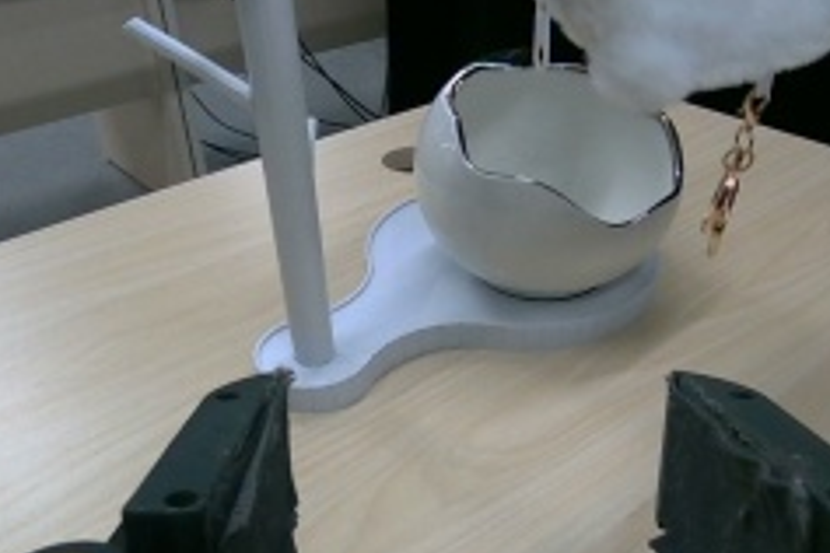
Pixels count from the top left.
[request] Find the true width of the smooth round bowl.
[a] 6.2 cm [b] 12.9 cm [c] 27.0 cm [d] 56.7 cm
[reply] b
[request] What distance separates the smooth round bowl from the camera?
[a] 81.7 cm [b] 52.3 cm [c] 21.4 cm [d] 33.5 cm
[reply] d
